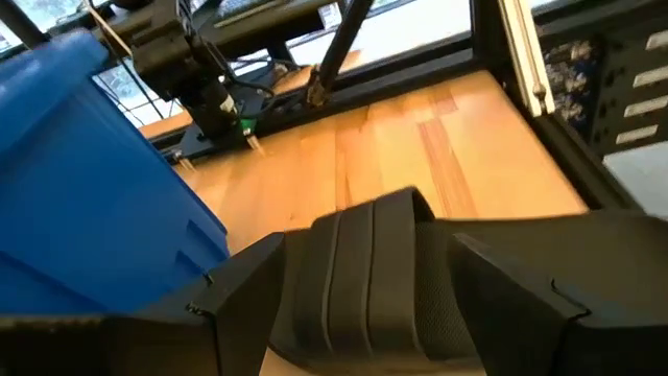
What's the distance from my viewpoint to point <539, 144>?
299 mm
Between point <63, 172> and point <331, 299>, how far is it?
160 mm
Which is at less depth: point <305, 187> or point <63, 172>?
point <63, 172>
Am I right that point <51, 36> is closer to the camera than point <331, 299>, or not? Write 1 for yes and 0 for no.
0
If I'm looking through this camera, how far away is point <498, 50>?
375 mm
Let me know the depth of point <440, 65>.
421 mm
